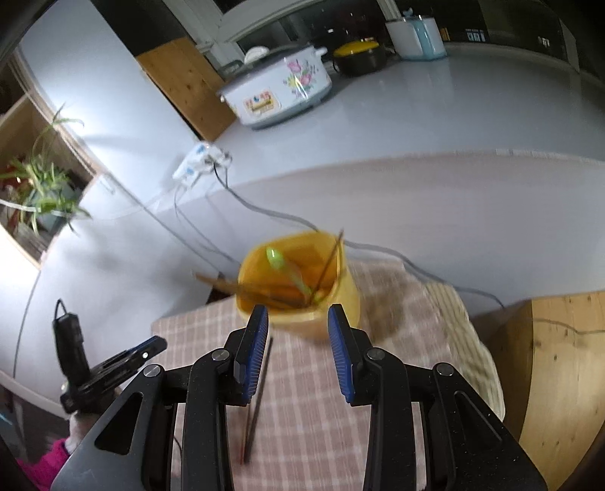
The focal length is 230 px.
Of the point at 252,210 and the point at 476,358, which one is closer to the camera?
the point at 476,358

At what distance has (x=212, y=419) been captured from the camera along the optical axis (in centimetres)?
4.6

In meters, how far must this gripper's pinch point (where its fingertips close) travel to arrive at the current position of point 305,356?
0.248

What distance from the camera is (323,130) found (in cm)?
35.4

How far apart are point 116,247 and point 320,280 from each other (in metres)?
0.514

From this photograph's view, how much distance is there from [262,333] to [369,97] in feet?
1.519

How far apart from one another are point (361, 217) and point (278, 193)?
13.3 cm

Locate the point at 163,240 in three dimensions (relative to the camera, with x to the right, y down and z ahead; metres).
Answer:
(-0.385, -0.032, 0.590)

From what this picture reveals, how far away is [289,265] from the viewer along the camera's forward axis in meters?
0.324

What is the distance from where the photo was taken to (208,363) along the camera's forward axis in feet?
0.227

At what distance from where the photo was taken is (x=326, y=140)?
0.327 m

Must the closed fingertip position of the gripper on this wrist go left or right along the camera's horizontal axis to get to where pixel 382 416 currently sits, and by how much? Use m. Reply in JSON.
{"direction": "right", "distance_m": 0.021}

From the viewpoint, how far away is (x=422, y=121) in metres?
0.253

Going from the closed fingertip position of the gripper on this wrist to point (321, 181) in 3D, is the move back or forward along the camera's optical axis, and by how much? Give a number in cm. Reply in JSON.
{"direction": "forward", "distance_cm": 18.0}

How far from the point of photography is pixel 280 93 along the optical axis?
397 millimetres

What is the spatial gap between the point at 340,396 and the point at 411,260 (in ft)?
0.847

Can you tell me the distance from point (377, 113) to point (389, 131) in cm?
7.7

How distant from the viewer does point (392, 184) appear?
273 mm

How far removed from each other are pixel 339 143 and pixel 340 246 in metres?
0.156

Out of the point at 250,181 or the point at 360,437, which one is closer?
the point at 360,437

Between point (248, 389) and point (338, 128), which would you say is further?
point (338, 128)

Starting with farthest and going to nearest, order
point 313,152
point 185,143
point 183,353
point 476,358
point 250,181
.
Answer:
1. point 185,143
2. point 183,353
3. point 250,181
4. point 313,152
5. point 476,358

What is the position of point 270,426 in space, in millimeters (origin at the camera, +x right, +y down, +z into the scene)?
(-43, 276, 286)

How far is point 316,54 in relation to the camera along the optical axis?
37.4 cm

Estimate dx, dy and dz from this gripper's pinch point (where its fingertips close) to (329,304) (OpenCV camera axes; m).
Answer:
(0.030, 0.017, 0.097)

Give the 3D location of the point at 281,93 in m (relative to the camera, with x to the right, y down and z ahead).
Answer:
(-0.034, -0.323, 0.397)

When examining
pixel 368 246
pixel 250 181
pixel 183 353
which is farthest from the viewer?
pixel 183 353
